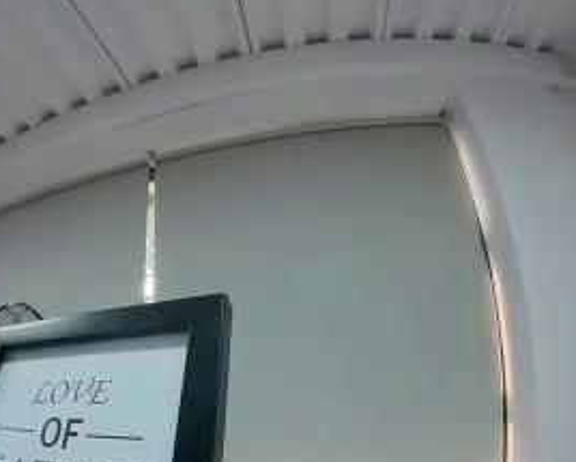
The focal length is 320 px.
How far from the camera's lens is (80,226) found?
6.826 feet

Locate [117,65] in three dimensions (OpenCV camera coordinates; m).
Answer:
(-1.021, -1.159, 1.970)

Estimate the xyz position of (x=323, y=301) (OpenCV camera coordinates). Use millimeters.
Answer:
(202, 377, 1809)

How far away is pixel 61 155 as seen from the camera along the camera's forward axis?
2.102 m

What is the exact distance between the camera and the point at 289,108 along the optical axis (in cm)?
223.3

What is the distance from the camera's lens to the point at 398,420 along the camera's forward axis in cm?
153.5

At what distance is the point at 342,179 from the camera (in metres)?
2.151

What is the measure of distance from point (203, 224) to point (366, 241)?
97.4 centimetres

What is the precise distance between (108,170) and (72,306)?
1.074 m

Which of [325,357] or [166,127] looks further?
[166,127]

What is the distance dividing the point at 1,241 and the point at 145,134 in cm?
154.5

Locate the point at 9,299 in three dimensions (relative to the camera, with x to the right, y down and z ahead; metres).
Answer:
(-2.076, 0.397, 1.848)

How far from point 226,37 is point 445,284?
75.71 inches

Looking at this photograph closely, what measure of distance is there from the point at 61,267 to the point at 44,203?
667 millimetres

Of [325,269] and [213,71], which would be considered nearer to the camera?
[325,269]

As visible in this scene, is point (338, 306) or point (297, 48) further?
point (297, 48)

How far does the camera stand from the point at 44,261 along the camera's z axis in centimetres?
197.5

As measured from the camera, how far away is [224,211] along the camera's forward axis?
2.065 meters

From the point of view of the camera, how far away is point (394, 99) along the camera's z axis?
2263 millimetres

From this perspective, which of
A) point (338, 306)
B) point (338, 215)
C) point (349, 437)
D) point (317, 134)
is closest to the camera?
point (349, 437)

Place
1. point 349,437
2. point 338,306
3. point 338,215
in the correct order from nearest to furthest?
point 349,437
point 338,306
point 338,215

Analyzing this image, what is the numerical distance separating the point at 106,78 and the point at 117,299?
152.3 cm

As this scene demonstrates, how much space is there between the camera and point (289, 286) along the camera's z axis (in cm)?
184.4
